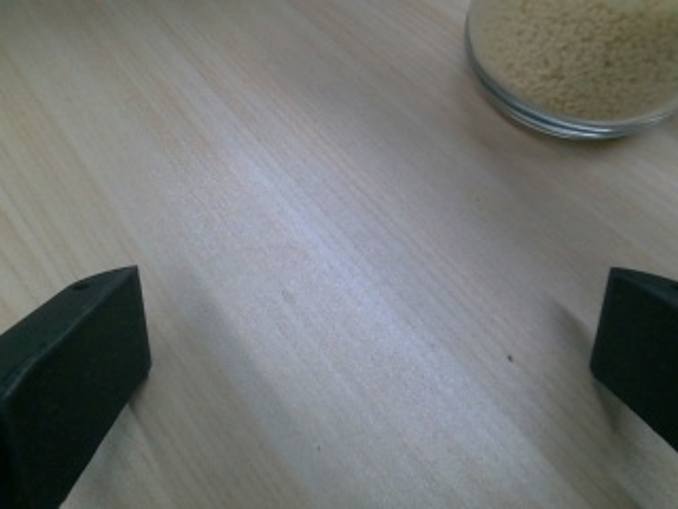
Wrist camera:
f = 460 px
From this vantage point, how far off is pixel <666, 264>? Roughly is fine. Reply in plain English. In camera coordinates, pixel <666, 264> has a depth of 15 cm.
Estimate the camera's range to pixel <590, 143>. Roughly is fine. Reply in plain English. Pixel <590, 143> appears at a camera distance of 17 cm.
What's the camera depth reading for pixel <352, 370>? Roughly is fine. Reply in plain English. Seen from the camera, pixel <352, 370> lies at a depth of 13 cm.
